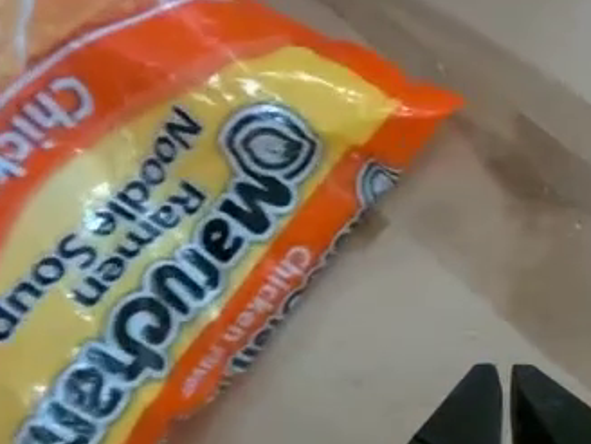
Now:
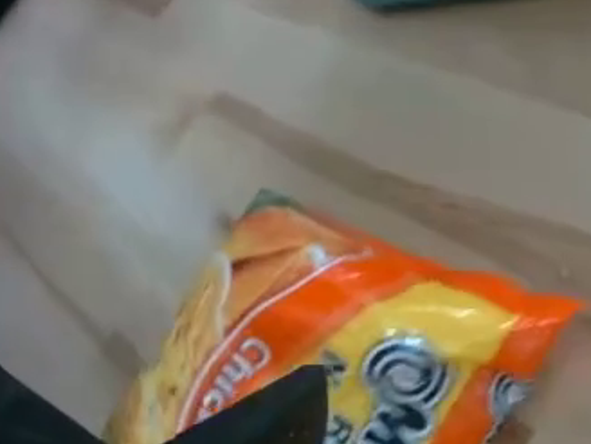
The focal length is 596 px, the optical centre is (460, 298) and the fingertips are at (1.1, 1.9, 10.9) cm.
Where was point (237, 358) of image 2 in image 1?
[45, 98]
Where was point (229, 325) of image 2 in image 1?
[37, 53]
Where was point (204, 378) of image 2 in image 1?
out of view
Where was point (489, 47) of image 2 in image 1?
out of view
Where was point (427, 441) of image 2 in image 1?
[289, 218]
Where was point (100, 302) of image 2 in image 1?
out of view
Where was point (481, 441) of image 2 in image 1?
[344, 224]
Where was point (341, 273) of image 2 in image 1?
[194, 15]
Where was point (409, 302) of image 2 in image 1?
[278, 66]
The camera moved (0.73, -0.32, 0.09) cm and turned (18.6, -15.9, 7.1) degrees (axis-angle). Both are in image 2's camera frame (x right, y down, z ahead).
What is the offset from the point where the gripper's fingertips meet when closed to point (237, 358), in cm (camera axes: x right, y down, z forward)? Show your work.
In image 1: (45, 98)
Lens distortion: small, but there's too little parallax to triangulate reliably
Estimated depth ~ 16.5 cm
Right of the camera = (x - centre x) * depth / focal length = (237 - 460) * 16.5 / 596 = -6.2 cm
Down from the camera = (y - centre y) * depth / focal length = (358 - 298) * 16.5 / 596 = 1.7 cm
Offset = (right, down, depth) - fingertips = (-6.2, 1.7, 16.5) - (1.1, 1.9, 10.9) = (-7.3, -0.2, 5.6) cm
If I closed now, would that point be between the fingertips? no
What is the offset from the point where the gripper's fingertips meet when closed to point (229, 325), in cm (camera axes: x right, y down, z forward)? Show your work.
In image 1: (37, 53)
Lens distortion: small, but there's too little parallax to triangulate reliably
Estimated depth ~ 17.0 cm
Right of the camera = (x - centre x) * depth / focal length = (229 - 460) * 17.0 / 596 = -6.6 cm
Down from the camera = (y - centre y) * depth / focal length = (325 - 298) * 17.0 / 596 = 0.8 cm
Offset = (right, down, depth) - fingertips = (-6.6, 0.8, 17.0) - (1.1, 1.9, 10.9) = (-7.7, -1.1, 6.1) cm
If I closed now, would that point be between the fingertips? no
